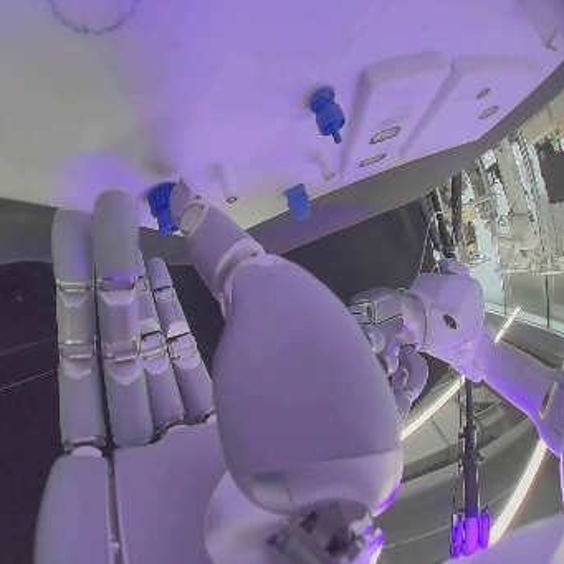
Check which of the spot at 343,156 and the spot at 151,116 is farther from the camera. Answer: The spot at 343,156
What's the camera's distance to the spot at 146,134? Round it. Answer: ~8 cm
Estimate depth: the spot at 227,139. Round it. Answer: ~11 cm
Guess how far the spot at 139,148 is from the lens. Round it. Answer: ~8 cm
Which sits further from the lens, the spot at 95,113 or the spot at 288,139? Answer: The spot at 288,139
